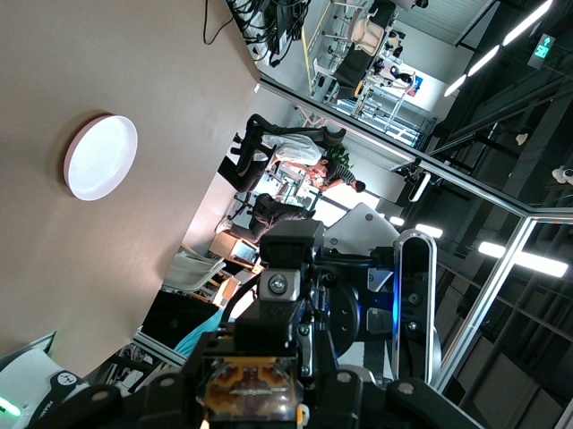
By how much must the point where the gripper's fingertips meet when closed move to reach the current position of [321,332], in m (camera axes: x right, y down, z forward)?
(0.025, -0.010, -0.006)

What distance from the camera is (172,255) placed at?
4.438 ft

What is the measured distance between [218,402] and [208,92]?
0.978 m

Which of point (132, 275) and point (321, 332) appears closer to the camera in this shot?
point (321, 332)

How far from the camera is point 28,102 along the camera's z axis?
50.0 cm

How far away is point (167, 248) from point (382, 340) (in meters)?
1.090

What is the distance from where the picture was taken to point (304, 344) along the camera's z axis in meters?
0.193

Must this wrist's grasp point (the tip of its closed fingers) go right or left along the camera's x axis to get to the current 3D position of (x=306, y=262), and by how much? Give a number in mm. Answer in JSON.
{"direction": "right", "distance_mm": 22}

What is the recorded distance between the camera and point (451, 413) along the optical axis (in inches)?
3.76

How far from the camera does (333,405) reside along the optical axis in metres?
0.096

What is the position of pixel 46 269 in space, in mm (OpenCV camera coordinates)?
(-500, 105, 708)

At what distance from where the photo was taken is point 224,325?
0.629ft

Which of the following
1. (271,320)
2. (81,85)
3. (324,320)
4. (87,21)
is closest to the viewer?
(271,320)

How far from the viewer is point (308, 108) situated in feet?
4.153

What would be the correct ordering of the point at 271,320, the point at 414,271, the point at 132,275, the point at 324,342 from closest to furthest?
the point at 324,342 < the point at 271,320 < the point at 414,271 < the point at 132,275

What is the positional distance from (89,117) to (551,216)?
137.4 cm

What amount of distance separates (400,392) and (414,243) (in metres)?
0.132

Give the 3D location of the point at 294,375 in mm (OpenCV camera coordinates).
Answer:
(2, 74, 163)

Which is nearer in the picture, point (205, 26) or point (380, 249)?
point (380, 249)

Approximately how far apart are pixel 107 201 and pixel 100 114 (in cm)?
22.4

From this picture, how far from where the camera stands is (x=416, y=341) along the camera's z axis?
0.222 meters

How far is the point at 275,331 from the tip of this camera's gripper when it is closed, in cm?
1.0

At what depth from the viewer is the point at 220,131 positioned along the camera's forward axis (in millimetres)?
1230

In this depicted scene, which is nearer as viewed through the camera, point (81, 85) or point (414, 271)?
point (414, 271)

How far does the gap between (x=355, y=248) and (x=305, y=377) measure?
186mm

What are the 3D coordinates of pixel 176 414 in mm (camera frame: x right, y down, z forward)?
(-30, 52, 92)

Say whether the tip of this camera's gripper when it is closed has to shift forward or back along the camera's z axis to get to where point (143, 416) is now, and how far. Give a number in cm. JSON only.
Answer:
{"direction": "back", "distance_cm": 7.1}
